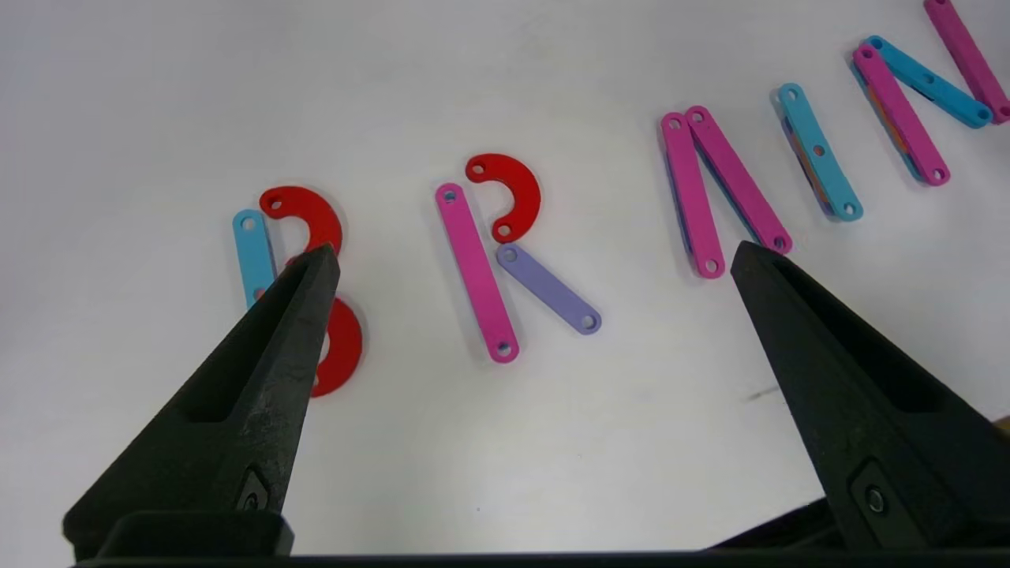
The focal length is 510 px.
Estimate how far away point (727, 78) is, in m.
0.409
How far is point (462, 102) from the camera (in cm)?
38.9
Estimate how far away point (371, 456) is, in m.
0.322
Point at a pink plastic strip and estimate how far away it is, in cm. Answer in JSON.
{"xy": [458, 219], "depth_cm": 35.4}
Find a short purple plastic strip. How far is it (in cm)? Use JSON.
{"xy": [521, 265], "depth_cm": 35.4}
